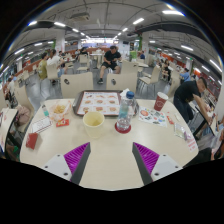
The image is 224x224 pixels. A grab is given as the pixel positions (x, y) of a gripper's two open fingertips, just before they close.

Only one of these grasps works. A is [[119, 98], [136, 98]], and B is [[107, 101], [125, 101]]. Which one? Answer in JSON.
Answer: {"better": "A", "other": "finger_hits_object"}

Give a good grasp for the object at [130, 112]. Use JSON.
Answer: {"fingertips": [[119, 98], [136, 98]]}

